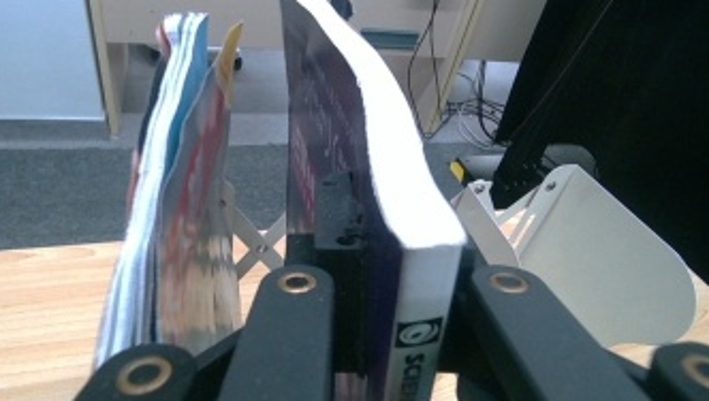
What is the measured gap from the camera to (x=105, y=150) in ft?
4.879

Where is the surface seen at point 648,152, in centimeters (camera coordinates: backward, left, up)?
(-143.8, -88.0, 14.6)

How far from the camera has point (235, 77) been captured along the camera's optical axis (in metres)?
1.977

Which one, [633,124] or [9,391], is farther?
[633,124]

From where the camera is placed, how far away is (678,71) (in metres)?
1.349

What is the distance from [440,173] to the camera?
69.43 inches

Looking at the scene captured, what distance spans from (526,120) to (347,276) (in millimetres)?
1649

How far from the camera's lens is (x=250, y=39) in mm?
1450

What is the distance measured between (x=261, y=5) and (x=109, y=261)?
1.159 m

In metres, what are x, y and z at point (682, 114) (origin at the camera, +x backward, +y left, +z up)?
(-1.342, -0.917, 0.244)

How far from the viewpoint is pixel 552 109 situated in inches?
59.76

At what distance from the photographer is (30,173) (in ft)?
4.426

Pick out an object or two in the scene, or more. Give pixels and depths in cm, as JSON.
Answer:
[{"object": "thinner colourful book", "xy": [176, 205], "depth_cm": 12.9}, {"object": "end plate", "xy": [599, 257], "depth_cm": 37.2}]

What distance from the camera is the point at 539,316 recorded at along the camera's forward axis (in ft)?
0.221

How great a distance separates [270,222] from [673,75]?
4.063 feet

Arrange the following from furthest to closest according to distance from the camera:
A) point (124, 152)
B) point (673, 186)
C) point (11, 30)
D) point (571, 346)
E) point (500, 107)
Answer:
point (500, 107) > point (124, 152) > point (673, 186) > point (11, 30) > point (571, 346)

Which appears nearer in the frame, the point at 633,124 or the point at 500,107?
the point at 633,124

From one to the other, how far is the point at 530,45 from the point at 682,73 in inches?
16.18
